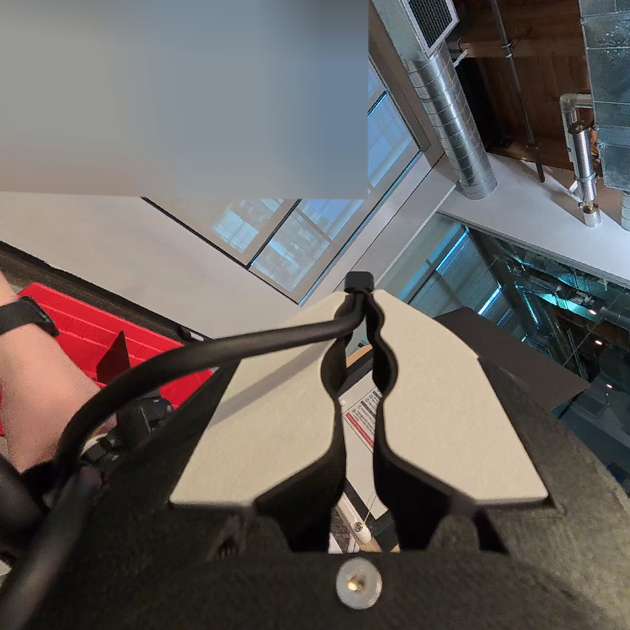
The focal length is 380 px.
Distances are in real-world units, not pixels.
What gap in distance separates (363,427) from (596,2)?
6.806 feet

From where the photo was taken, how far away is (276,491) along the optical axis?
0.219 feet

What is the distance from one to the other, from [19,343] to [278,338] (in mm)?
330

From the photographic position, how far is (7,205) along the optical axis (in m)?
2.545

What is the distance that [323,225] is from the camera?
3.731 metres

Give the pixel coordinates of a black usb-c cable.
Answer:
(224, 349)

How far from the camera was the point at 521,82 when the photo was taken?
3.047m

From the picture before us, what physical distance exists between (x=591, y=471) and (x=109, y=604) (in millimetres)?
78

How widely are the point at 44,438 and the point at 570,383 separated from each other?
2.206ft

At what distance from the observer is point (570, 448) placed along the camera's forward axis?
67 mm

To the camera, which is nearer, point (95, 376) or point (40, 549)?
point (40, 549)

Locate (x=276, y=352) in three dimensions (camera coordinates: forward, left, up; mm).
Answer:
(99, 9, -9)

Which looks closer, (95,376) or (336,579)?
(336,579)

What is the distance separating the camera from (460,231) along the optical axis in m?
4.740

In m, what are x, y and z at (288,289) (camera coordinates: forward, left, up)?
(3.865, 0.233, 0.253)

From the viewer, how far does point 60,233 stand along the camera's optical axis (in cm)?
272.7

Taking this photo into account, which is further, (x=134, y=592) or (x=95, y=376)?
(x=95, y=376)

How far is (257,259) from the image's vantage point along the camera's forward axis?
3565 millimetres
